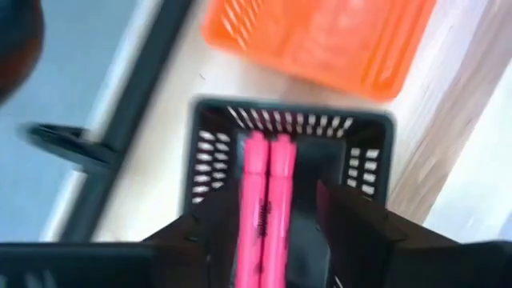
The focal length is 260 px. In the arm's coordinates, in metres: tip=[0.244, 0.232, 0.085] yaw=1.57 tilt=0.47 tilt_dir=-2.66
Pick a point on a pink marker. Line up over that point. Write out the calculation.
Pink marker: at (283, 148)
Spot straight below the gripper: (298, 179)
Offset right in the image ≈ -0.008 m
Offset up in the image ≈ 0.022 m
Image right, in the arm's axes = (cos(yaw), sin(yaw)) = (cos(1.57), sin(1.57)) = (0.001, 1.000)
Image up, in the arm's axes = (-sin(yaw), cos(yaw)) = (-1.000, 0.001)
Move = offset right × image right + offset up × image up = -0.008 × (0.001, 1.000) + 0.022 × (-1.000, 0.001) = (-0.022, -0.008) m
Goal = tip + move = (0.244, 0.232) + (-0.022, -0.008) = (0.222, 0.224) m
Length of the move = √((-0.022)² + (-0.008)²) = 0.023 m
Lined up before the move (within 0.02 m)? 0.023 ≥ 0.02, so no
